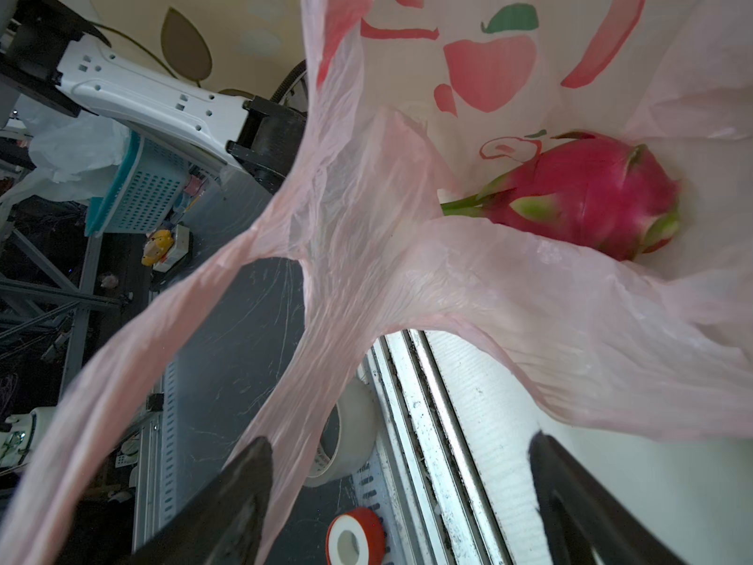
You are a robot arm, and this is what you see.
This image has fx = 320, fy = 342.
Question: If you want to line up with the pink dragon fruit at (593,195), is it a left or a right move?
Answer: I'm going with right.

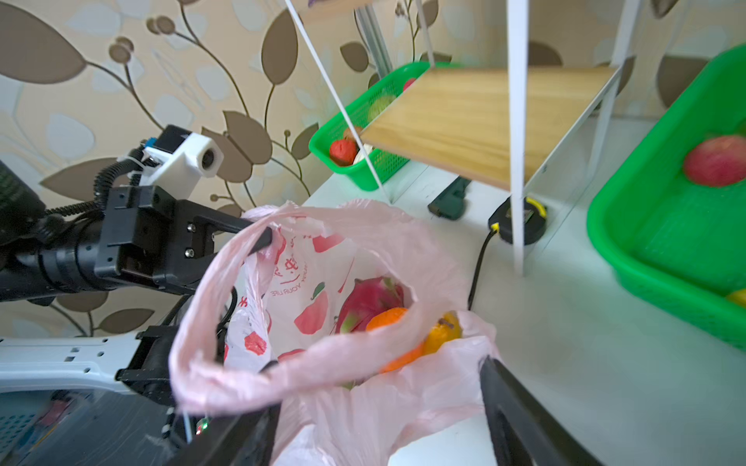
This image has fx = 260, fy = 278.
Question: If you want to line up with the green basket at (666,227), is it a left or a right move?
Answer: I'm going with right.

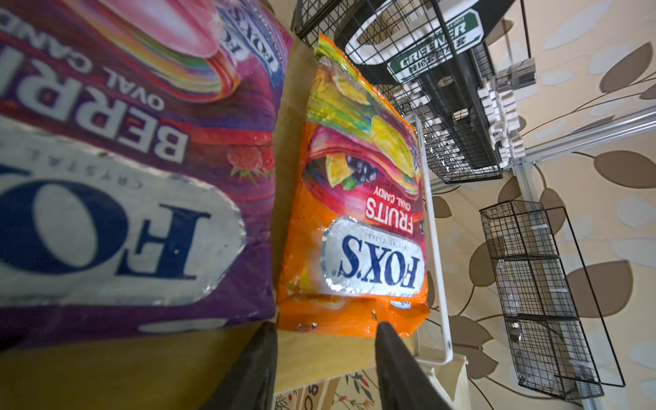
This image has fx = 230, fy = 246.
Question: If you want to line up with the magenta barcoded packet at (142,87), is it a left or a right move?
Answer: I'm going with left.

